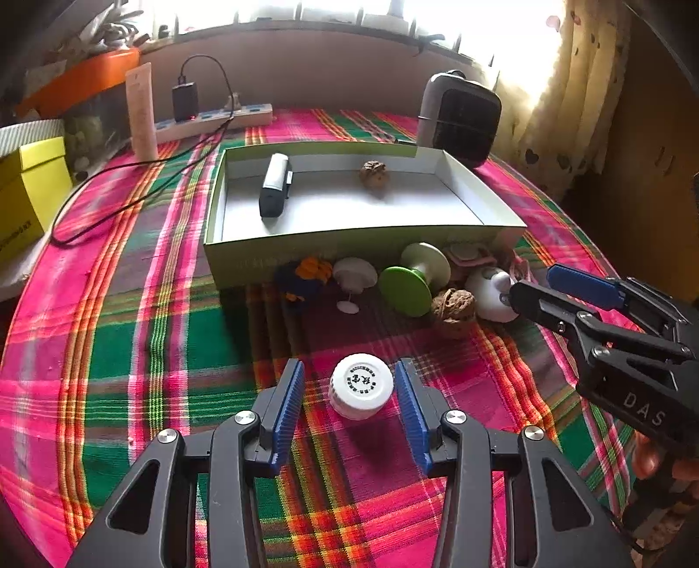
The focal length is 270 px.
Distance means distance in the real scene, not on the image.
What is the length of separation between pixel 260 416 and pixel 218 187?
16.2 cm

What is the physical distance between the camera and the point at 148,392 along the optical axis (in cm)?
10.4

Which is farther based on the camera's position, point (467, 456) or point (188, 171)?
point (188, 171)

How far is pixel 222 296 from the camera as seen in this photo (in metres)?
0.147

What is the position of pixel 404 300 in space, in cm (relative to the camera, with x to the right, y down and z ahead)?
(3.0, 0.2, 14.7)

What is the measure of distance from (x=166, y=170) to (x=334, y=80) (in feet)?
1.460

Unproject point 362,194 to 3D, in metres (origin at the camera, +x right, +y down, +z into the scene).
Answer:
(0.012, -0.094, 0.234)

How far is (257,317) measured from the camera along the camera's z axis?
14.2 cm

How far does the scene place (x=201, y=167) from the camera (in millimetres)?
245

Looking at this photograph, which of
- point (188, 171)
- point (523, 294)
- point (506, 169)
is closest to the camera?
point (523, 294)

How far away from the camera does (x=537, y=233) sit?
0.849 feet

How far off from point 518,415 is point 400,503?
0.084 meters

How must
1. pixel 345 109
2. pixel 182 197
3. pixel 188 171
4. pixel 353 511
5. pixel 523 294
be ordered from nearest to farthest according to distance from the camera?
pixel 353 511 → pixel 523 294 → pixel 182 197 → pixel 188 171 → pixel 345 109

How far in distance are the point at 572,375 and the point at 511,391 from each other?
71 mm

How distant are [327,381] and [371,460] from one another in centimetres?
4.4

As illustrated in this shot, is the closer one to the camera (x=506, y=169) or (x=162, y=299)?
(x=162, y=299)

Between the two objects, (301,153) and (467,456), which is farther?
(301,153)

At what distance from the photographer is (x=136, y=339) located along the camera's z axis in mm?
119

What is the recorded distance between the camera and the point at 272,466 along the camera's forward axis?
6.3cm

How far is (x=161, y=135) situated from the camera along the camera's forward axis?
0.297 metres

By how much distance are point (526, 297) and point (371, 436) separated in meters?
0.103

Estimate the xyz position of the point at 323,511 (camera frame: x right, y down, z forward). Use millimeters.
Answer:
(-11, 90, 87)

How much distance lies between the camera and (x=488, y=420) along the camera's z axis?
12.0cm
